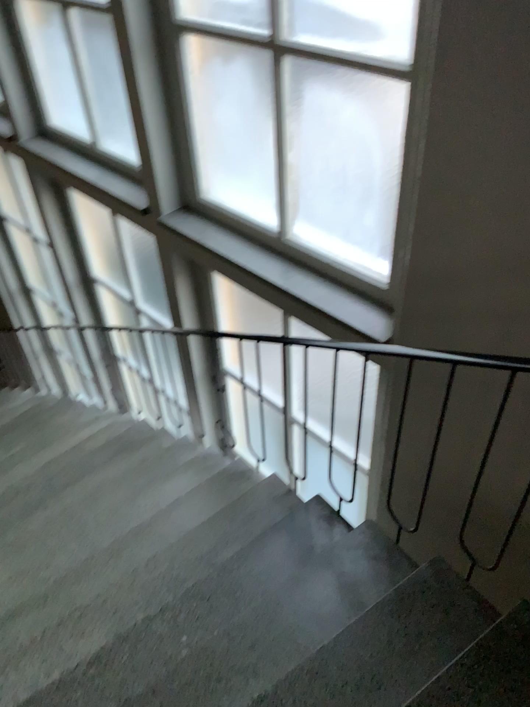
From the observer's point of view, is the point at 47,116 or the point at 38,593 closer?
the point at 38,593

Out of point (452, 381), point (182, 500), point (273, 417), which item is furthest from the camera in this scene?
point (273, 417)

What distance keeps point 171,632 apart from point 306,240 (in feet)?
5.60

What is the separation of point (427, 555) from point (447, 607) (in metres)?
0.88

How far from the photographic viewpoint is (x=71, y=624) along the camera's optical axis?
2.43 m

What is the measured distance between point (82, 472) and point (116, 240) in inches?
68.3

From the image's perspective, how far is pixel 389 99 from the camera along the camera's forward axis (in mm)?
2018

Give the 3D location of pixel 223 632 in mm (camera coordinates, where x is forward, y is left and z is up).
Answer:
(2064, 141, -1004)

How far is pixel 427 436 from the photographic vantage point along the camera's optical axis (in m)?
2.38

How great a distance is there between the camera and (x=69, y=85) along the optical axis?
12.0 feet

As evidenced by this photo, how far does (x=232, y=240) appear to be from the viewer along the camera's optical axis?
2.97 metres

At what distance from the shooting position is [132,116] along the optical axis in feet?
9.41

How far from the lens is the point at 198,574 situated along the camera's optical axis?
244cm

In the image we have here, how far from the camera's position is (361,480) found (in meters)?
2.83

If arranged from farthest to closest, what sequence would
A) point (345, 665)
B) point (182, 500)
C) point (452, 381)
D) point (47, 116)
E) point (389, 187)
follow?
point (47, 116) > point (182, 500) > point (389, 187) > point (452, 381) > point (345, 665)

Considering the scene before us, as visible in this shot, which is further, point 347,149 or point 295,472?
point 295,472

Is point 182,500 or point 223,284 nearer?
point 182,500

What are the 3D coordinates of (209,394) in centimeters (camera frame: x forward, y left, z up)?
(396, 36, -33)

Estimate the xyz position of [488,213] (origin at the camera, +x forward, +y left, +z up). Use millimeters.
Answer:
(1657, -633, 375)

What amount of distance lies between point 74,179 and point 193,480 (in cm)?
216

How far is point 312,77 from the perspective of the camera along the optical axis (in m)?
2.21

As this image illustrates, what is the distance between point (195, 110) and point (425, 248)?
4.99 feet

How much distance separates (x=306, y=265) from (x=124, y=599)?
1.65m
